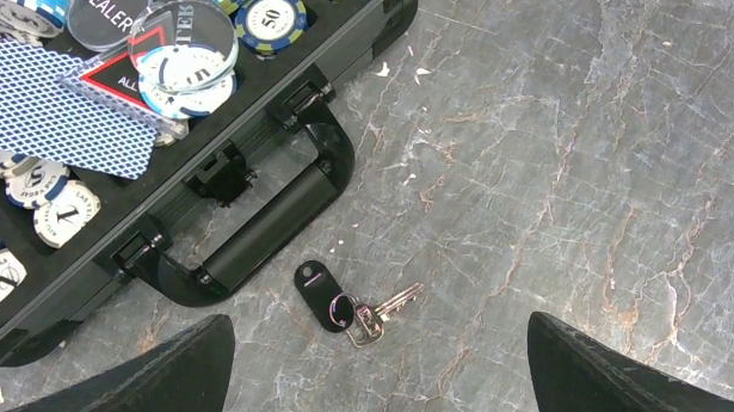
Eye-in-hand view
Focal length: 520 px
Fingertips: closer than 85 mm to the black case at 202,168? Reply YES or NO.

NO.

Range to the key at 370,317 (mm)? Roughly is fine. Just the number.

306

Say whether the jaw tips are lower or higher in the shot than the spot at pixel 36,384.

Higher.

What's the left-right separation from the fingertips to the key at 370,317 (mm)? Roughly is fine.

5 to the left

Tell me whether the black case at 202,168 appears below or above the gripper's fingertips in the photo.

Above.

